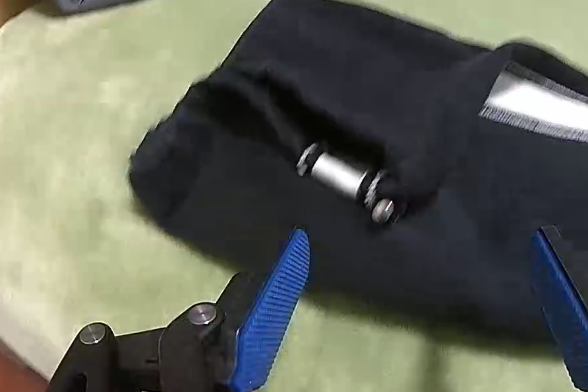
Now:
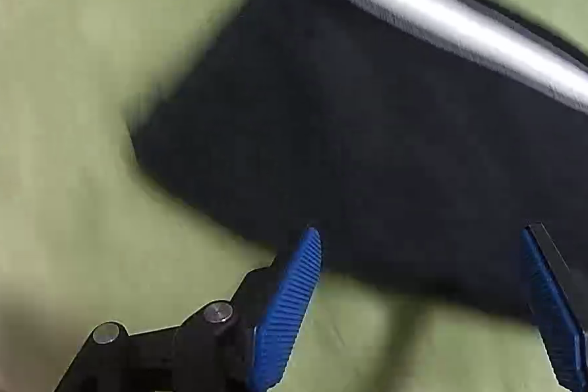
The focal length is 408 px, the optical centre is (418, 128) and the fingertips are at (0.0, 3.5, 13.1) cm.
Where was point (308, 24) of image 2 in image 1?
[283, 75]
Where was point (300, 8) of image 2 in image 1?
[277, 63]
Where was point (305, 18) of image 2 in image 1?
[281, 71]
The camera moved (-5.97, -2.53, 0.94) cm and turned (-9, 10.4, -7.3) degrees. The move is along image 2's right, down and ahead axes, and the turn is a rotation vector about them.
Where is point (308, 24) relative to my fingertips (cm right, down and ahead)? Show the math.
Match in image 1: (283, 75)
Lens distortion: small
With the camera's turn undone = (283, 75) rotated by (9, -10.4, 7.3) degrees = (201, -24)
Shift in x = 201 - 308 = -107 px
Pixels from centre = 201 - 418 = -217 px
Depth = (focal length * move right - pixels from centre * move ahead) / shift = (408 * (-5.97) - (-217) * 0.94) / (-107) = (-2435.76 - (-203.98)) / (-107) = -2231.78 / (-107) = 20.9 cm
Right of the camera ≈ -6.0 cm
Down from the camera ≈ -5.6 cm
From the fingertips = (right, down, depth) - fingertips = (-6.0, -5.6, 20.9) - (0.0, 3.5, 13.1) = (-6.0, -9.1, 7.8) cm
Between the fingers? no
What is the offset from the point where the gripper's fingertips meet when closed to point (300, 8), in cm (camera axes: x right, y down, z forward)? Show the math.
Match in image 1: (277, 63)
Lens distortion: small
With the camera's turn undone = (277, 63) rotated by (9, -10.4, 7.3) degrees = (194, -39)
Shift in x = 194 - 300 = -106 px
Pixels from centre = 194 - 418 = -224 px
Depth = (focal length * move right - pixels from centre * move ahead) / shift = (408 * (-5.97) - (-224) * 0.94) / (-106) = (-2435.76 - (-210.56)) / (-106) = -2225.2 / (-106) = 21.0 cm
Right of the camera ≈ -6.5 cm
Down from the camera ≈ -6.6 cm
From the fingertips = (right, down, depth) - fingertips = (-6.5, -6.6, 21.0) - (0.0, 3.5, 13.1) = (-6.5, -10.1, 7.9) cm
Between the fingers? no
